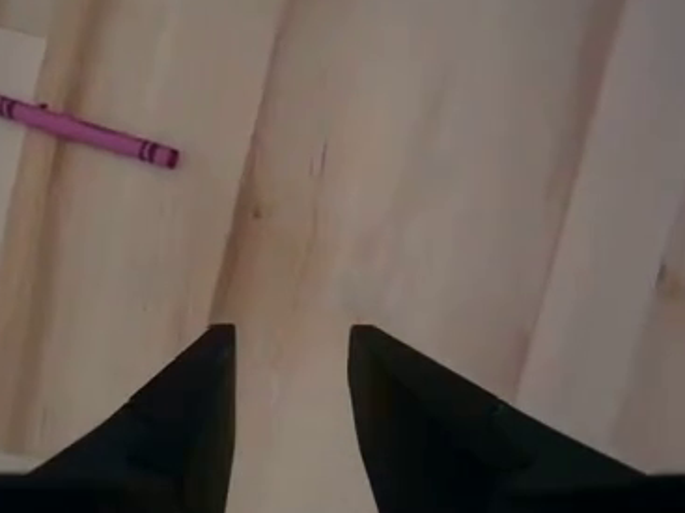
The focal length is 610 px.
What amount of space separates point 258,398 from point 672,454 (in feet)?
0.609

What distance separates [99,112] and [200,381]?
0.196 meters

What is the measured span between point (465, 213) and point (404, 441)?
196mm

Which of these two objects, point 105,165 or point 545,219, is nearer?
point 105,165

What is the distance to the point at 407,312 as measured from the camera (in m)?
0.267

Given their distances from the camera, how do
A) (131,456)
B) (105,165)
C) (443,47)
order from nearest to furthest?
(131,456) < (105,165) < (443,47)

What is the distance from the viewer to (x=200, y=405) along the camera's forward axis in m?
0.072

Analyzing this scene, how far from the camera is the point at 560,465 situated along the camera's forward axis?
6.4cm

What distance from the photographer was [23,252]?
23.8 centimetres

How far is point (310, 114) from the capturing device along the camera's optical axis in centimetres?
25.5

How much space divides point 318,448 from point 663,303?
6.42 inches

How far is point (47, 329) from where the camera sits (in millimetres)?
241

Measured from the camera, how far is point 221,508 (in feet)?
0.280

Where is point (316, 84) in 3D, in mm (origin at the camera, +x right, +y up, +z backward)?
(-12, 72, -254)

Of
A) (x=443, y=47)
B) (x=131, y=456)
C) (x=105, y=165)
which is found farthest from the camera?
(x=443, y=47)

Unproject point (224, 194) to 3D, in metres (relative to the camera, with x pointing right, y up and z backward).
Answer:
(-0.050, 0.026, -0.251)

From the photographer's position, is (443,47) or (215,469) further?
(443,47)

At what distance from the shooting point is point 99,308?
0.802 feet

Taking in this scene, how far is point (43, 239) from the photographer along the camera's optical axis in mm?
239

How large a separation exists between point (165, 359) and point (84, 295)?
0.143 feet

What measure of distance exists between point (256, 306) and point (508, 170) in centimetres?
12.2

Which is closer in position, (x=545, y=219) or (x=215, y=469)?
(x=215, y=469)

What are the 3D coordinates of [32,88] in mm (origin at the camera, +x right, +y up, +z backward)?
(-129, 70, -234)
